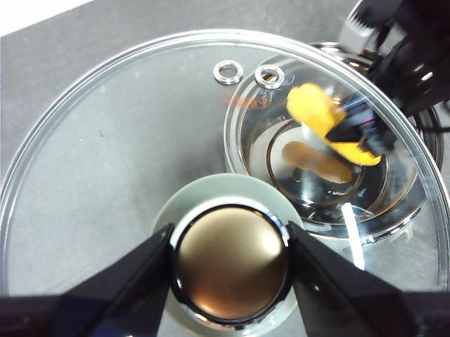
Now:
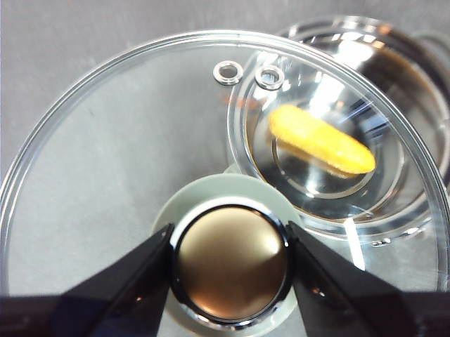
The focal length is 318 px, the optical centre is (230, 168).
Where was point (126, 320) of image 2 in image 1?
on the gripper
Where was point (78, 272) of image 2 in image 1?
[78, 265]
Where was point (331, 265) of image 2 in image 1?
on the gripper
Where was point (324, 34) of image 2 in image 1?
hidden
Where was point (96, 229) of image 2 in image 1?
[96, 224]
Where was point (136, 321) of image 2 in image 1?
on the gripper
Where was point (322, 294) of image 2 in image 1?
on the gripper
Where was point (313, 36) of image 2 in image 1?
hidden
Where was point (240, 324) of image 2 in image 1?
moved
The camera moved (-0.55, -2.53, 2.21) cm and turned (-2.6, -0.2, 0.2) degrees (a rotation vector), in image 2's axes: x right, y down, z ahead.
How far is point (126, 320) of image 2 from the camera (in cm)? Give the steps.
Match in image 1: it moves with the camera, so can't triangulate
Estimated depth ≈ 8.2 cm
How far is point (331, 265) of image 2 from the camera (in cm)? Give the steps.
Match in image 1: it moves with the camera, so can't triangulate
Estimated depth ≈ 9.2 cm
